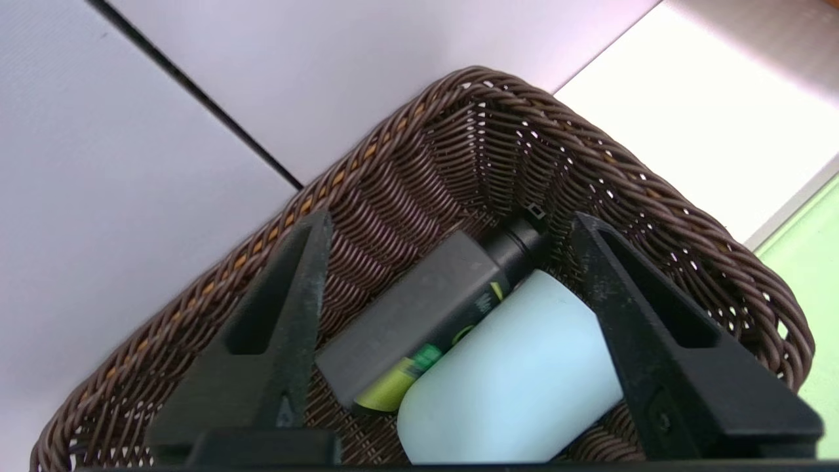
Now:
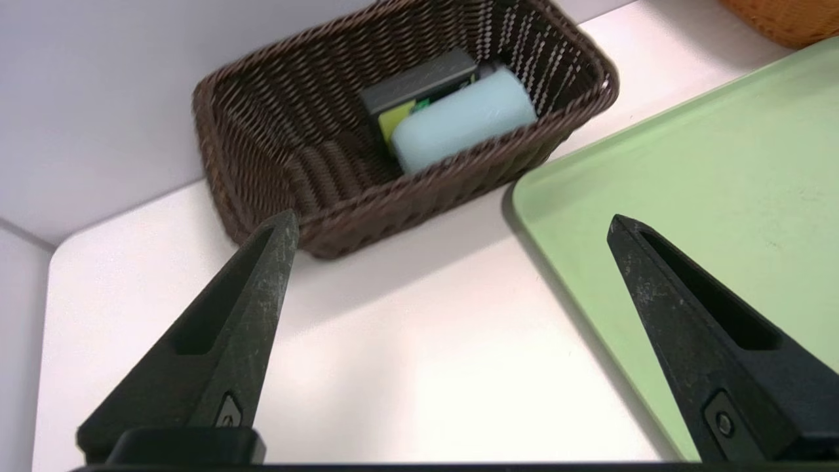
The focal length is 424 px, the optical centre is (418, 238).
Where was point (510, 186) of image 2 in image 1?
hidden
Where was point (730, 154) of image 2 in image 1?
out of view
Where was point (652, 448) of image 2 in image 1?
out of view
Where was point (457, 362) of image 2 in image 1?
out of view
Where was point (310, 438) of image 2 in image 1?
out of view
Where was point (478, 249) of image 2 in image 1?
out of view
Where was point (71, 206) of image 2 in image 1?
out of view
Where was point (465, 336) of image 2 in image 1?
out of view
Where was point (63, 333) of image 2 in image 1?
out of view
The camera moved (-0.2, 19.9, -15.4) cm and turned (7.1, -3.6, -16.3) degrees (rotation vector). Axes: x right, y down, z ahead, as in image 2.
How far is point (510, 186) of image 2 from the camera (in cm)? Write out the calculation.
Match in image 1: hidden, so can't triangulate
Depth by eye ≈ 38.4 cm
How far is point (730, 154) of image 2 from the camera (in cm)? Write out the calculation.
Match in image 1: out of view, so can't triangulate
Depth by eye ≈ 36.3 cm
